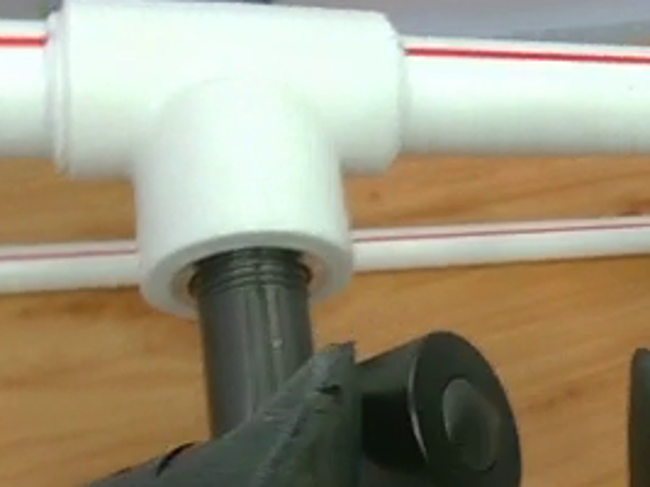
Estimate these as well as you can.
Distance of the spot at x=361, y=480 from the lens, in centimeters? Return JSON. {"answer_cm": 14.6}
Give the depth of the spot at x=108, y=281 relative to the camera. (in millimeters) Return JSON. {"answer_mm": 612}
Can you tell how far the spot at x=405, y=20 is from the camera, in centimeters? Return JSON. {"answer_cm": 75.0}
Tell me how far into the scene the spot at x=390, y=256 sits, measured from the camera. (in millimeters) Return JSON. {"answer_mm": 647}
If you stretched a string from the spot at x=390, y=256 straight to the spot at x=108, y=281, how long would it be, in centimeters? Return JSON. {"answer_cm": 16.3}
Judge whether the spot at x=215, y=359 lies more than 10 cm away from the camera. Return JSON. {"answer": true}
